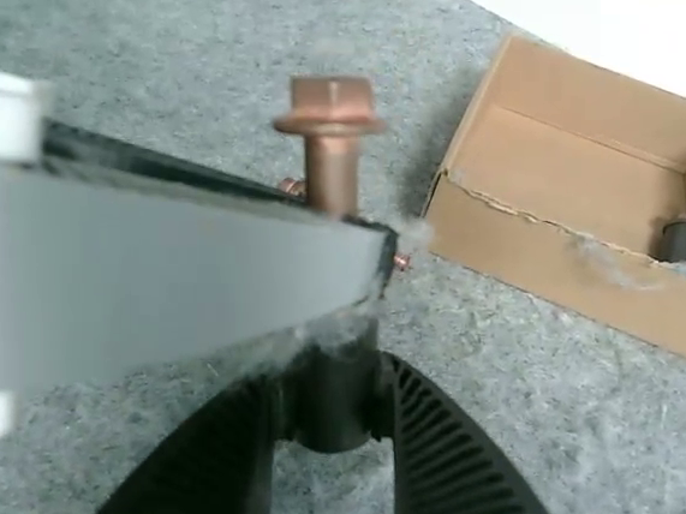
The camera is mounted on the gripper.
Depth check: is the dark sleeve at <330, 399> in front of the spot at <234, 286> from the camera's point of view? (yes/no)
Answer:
No
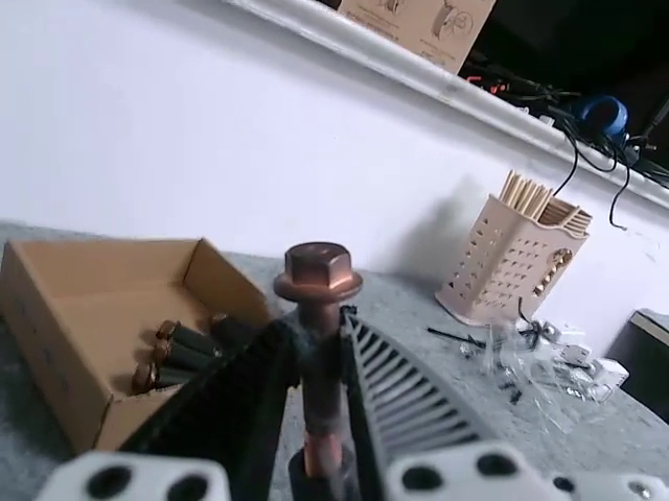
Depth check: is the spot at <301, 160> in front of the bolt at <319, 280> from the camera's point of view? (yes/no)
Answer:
No
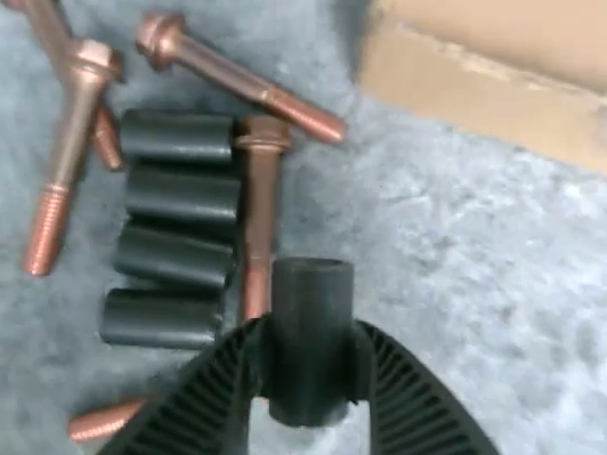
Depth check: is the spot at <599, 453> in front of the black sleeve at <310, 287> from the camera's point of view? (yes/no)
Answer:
No
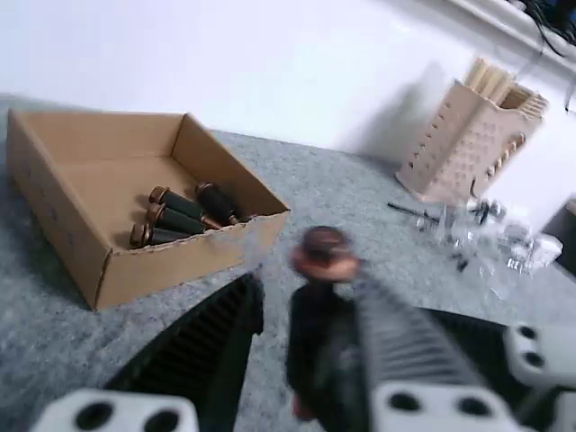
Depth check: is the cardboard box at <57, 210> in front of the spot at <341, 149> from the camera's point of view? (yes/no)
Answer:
Yes
